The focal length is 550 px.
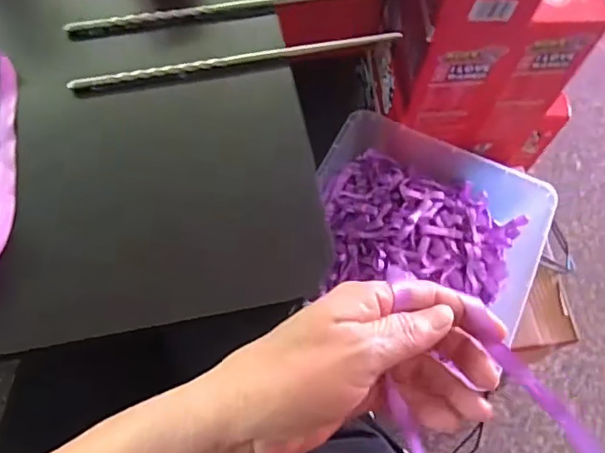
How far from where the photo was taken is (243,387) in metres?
0.23

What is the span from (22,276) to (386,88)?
2.160ft

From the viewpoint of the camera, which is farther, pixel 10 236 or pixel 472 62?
pixel 472 62

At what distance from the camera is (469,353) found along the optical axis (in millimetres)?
280

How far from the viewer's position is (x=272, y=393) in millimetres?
224

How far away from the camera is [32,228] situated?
0.33 m

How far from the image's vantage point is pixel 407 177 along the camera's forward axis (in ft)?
2.60

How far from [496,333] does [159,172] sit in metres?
0.23

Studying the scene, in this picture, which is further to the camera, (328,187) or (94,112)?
(328,187)

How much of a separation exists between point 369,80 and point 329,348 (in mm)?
808

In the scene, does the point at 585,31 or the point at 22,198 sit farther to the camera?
the point at 585,31

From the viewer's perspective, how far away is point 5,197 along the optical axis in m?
0.33

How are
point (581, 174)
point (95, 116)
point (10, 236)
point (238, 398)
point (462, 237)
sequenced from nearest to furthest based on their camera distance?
point (238, 398) < point (10, 236) < point (95, 116) < point (462, 237) < point (581, 174)

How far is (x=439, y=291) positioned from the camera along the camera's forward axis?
272 mm

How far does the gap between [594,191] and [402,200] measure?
713 millimetres

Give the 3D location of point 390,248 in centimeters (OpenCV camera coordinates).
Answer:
(11.7, 2.9, 73.3)

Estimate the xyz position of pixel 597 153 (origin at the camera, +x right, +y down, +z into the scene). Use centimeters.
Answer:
(68.3, -16.8, 127.8)

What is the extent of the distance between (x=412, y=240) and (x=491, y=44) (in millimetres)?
261

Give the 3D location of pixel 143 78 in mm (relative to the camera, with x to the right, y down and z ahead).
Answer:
(-107, -99, 368)

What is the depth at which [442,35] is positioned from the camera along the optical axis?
0.61 metres

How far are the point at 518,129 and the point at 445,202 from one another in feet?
0.55

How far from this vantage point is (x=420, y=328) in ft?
0.84

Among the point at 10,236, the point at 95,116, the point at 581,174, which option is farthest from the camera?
the point at 581,174
